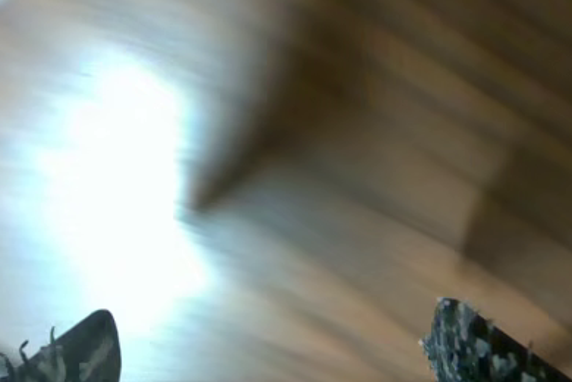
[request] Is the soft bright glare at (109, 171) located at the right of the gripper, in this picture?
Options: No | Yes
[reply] No
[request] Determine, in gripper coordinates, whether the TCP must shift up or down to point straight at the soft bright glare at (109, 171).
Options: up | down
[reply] up
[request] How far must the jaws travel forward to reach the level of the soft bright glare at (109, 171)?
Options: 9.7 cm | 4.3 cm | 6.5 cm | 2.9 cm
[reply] 2.9 cm
